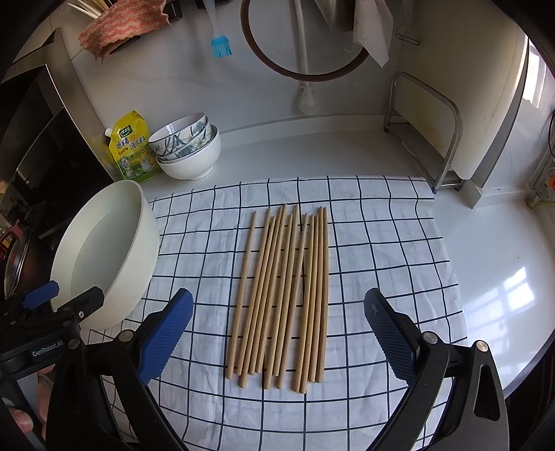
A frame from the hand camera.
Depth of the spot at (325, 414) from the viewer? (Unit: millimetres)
169mm.
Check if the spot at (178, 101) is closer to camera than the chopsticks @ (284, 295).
No.
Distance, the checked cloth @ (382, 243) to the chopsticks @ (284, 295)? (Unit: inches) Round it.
6in.
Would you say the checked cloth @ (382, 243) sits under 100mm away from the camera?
No.
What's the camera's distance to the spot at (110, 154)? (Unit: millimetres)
372mm.
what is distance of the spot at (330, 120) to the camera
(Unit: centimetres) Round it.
41cm.
